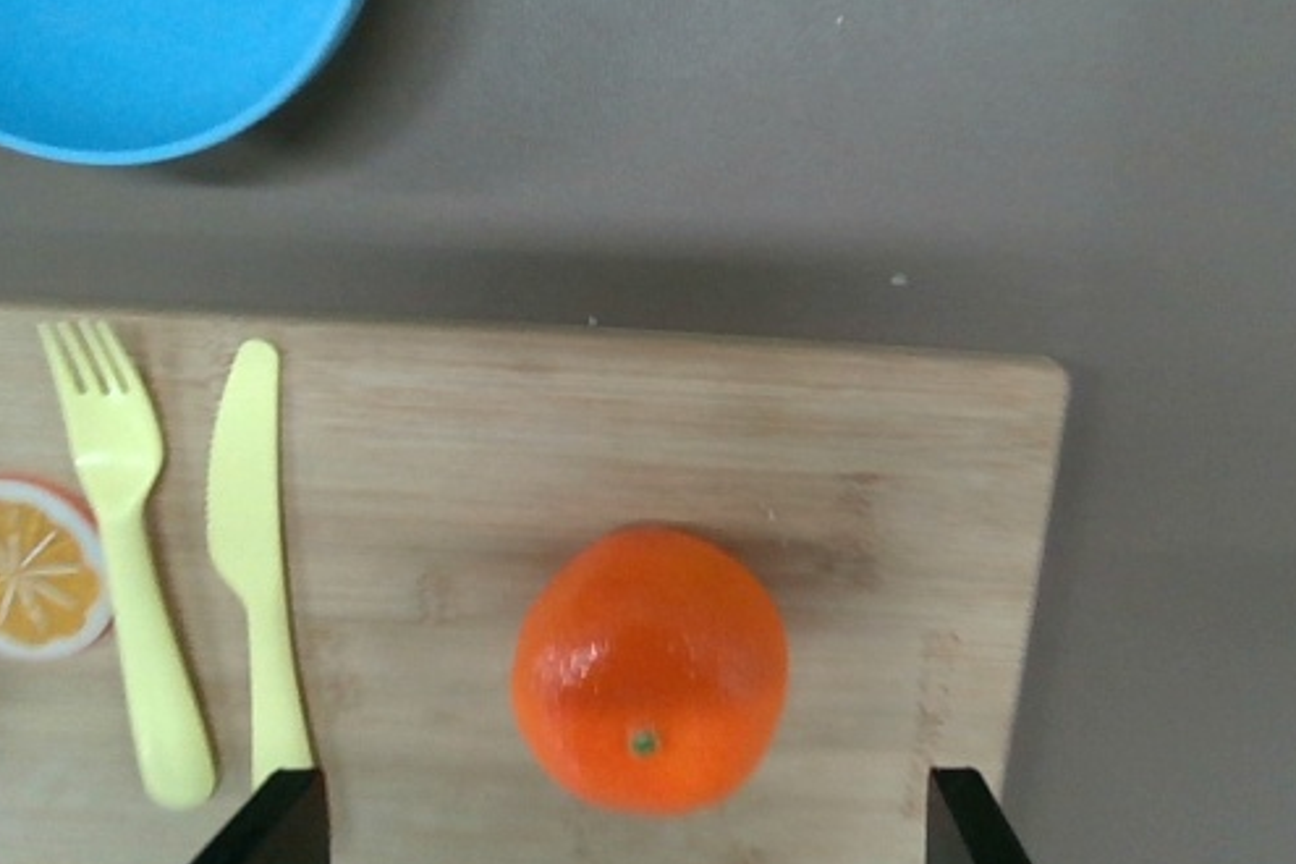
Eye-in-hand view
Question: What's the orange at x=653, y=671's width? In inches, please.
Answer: around 2.9 in

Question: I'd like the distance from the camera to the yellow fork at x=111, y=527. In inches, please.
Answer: around 11.4 in

